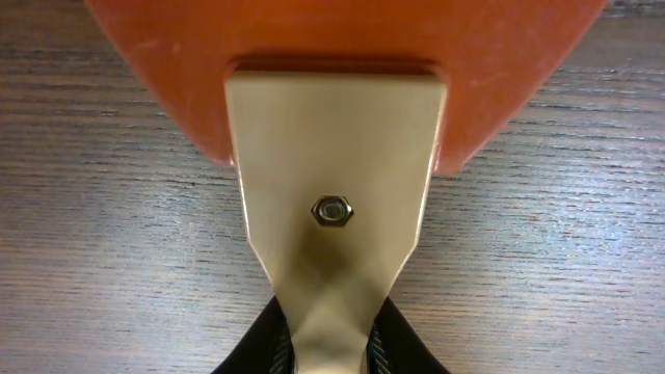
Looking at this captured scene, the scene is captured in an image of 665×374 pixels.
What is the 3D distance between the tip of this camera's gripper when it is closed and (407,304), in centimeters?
2.3

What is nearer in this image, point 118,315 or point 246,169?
point 246,169

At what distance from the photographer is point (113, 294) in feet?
0.333

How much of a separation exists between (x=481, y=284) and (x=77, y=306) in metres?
0.123

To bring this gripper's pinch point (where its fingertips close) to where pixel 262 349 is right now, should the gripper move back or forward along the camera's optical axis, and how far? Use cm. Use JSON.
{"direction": "back", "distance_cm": 3.3}

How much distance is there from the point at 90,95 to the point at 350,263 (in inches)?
2.58

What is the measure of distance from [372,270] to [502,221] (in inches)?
1.41

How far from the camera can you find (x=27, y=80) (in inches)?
2.74

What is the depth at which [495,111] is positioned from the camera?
6.1 centimetres

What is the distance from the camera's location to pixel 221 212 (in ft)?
0.277

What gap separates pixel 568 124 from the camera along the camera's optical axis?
0.070m

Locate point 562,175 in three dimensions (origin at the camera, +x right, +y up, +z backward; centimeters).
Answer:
(5.2, 0.3, -7.5)

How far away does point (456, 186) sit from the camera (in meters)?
0.078

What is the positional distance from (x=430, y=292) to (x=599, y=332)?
0.055 meters

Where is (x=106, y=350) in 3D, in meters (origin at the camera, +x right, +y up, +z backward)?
(-0.079, -0.057, -0.117)

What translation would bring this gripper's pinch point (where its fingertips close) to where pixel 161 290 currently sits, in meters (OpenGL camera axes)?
(-0.050, 0.003, -0.004)

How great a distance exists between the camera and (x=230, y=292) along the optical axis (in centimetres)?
9.9

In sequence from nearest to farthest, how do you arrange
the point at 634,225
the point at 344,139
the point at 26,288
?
the point at 344,139 < the point at 634,225 < the point at 26,288

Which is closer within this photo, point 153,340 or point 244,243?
point 244,243

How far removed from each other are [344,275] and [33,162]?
7.8cm

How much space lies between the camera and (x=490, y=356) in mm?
109

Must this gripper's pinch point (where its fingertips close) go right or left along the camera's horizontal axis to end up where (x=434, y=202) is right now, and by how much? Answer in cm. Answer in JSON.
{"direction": "right", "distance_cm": 2.5}

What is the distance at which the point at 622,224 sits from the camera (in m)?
0.081

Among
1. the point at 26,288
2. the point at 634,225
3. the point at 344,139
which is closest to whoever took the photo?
the point at 344,139

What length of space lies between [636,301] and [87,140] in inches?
5.84

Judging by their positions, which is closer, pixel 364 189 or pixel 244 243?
pixel 364 189

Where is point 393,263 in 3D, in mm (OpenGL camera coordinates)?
(13, -16, -71)
